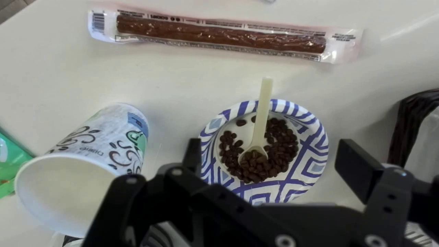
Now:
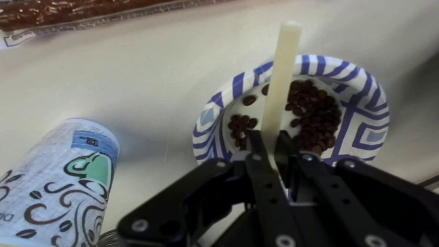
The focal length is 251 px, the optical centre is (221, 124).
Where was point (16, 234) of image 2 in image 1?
[108, 165]
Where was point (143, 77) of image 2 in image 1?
[191, 87]
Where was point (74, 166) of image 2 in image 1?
[131, 135]
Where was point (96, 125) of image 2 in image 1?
[139, 112]
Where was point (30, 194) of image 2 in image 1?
[109, 143]
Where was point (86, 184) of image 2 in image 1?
[137, 150]
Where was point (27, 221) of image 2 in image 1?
[111, 159]
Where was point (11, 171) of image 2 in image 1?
[88, 126]
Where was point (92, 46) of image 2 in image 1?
[166, 57]
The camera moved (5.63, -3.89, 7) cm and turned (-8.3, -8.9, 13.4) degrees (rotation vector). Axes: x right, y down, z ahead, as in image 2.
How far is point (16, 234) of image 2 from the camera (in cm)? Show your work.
In image 1: (108, 165)
Lens distortion: small
With the camera's turn undone = (108, 165) rotated by (8.3, 8.9, -13.4) degrees = (161, 146)
Disparity in x = 161 - 16 = 145 px
Pixels from centre = 161 - 221 = -60 px
Depth = (focal length * move right - pixels from centre * move ahead) / disparity = (251 * 5.63 - (-60) * 7) / 145 = (1413.13 - (-420)) / 145 = 1833.13 / 145 = 12.6 cm
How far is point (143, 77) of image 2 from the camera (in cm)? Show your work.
In image 1: (191, 87)
Lens distortion: small
With the camera's turn undone = (191, 87) rotated by (8.3, 8.9, -13.4) degrees = (217, 53)
Disparity in x = 217 - 143 = 74 px
Pixels from centre = 217 - 221 = -4 px
Depth = (focal length * move right - pixels from centre * move ahead) / disparity = (251 * 5.63 - (-4) * 7) / 74 = (1413.13 - (-28)) / 74 = 1441.13 / 74 = 19.5 cm
